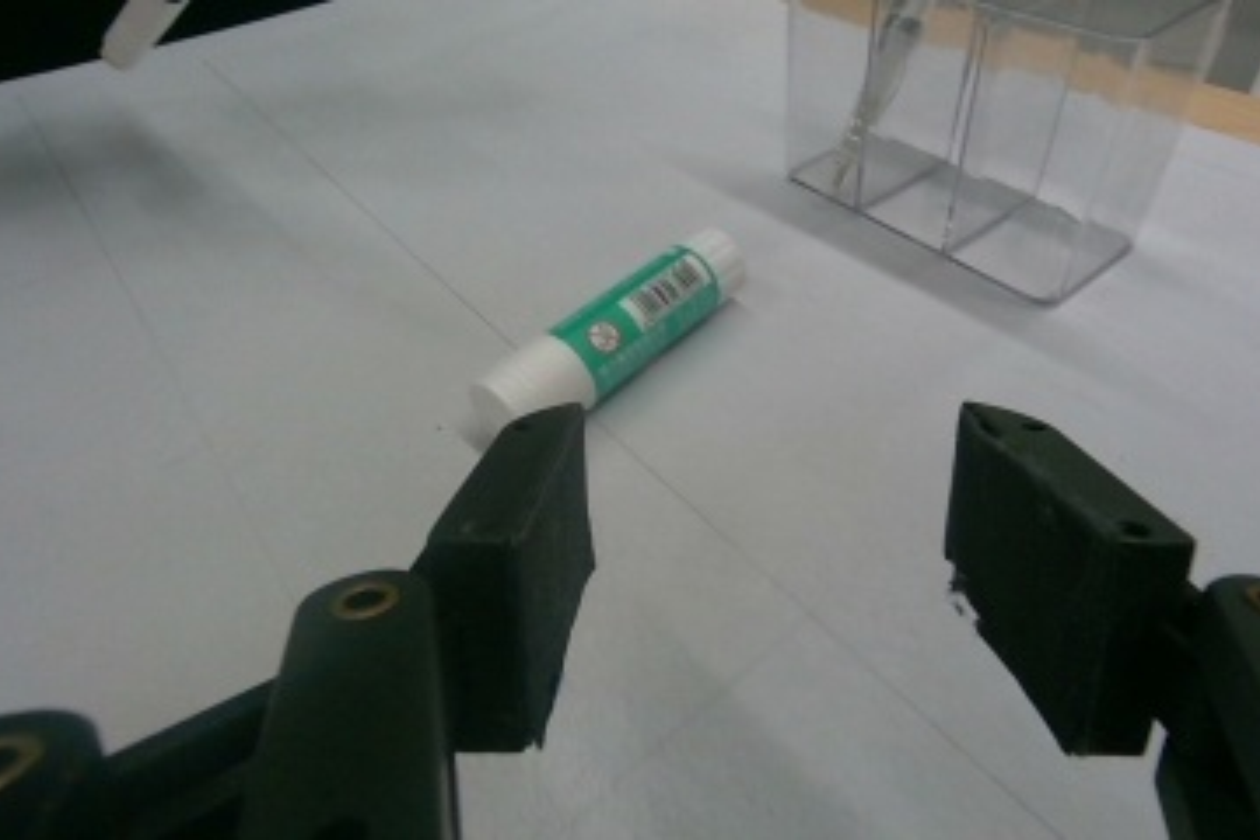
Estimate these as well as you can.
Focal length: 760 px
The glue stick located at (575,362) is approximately 2.3 centimeters in width.
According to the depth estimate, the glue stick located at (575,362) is 21.2 centimeters from the camera.
